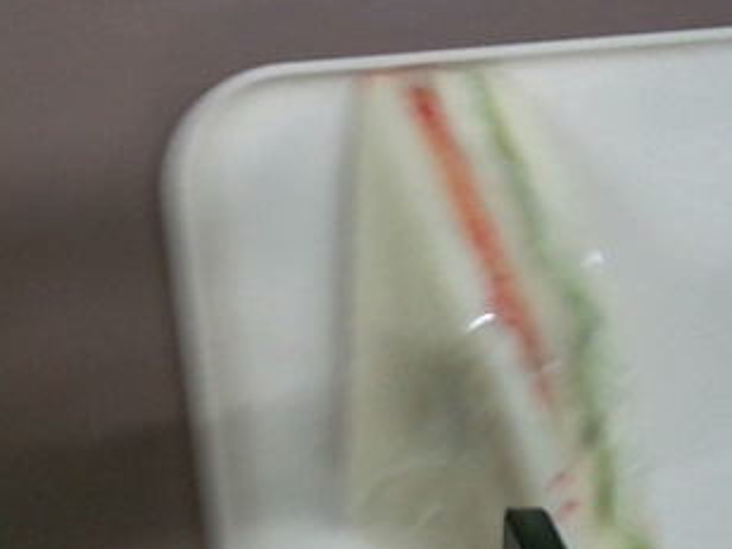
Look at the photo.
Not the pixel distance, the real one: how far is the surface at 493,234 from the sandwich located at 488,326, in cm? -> 3.0 cm
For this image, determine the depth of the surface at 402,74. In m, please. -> 0.270 m
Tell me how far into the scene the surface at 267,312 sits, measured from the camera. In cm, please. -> 28.4 cm
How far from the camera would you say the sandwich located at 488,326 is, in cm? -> 29.4 cm
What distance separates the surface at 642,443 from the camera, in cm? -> 31.6 cm
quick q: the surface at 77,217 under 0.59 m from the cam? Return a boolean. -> true
